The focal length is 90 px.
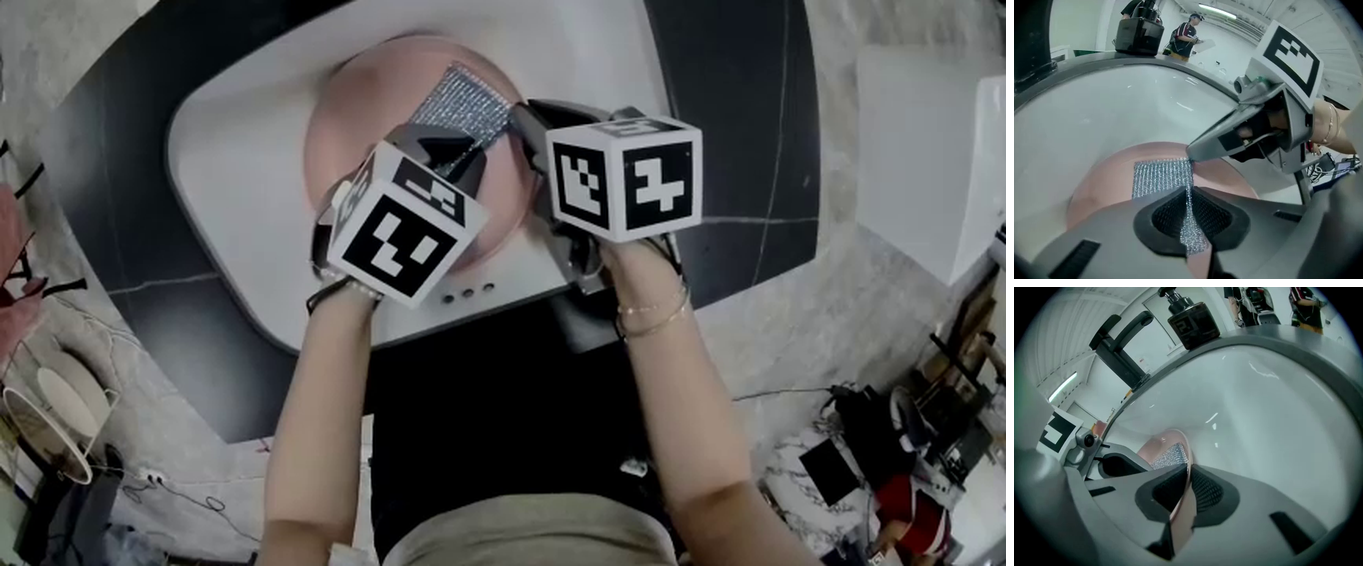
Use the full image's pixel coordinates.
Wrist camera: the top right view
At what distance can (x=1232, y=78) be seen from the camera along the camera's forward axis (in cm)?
339.5

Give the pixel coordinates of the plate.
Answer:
[1103, 183]

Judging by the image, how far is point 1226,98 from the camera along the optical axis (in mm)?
177

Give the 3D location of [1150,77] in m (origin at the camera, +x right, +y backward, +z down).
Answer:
(-0.069, -0.147, -0.114)

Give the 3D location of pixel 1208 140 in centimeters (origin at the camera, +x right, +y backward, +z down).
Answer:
(2.2, -10.0, 0.1)

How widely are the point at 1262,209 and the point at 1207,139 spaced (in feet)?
0.266

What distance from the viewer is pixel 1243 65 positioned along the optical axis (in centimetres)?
291.9

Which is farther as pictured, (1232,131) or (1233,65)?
(1233,65)

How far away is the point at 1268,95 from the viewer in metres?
0.061

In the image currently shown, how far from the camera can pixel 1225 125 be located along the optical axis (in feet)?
0.291

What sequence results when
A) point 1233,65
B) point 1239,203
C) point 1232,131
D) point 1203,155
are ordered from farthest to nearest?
point 1233,65 → point 1203,155 → point 1232,131 → point 1239,203

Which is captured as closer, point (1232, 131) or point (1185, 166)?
point (1232, 131)

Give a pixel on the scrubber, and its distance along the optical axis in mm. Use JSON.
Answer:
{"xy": [1162, 177], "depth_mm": 120}

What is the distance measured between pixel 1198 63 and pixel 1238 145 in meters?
4.592

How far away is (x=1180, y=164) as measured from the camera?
13.0cm

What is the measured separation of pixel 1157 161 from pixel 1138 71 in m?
0.150

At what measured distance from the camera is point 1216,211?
65 millimetres

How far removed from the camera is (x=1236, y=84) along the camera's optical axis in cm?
11.5

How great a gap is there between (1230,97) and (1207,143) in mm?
135
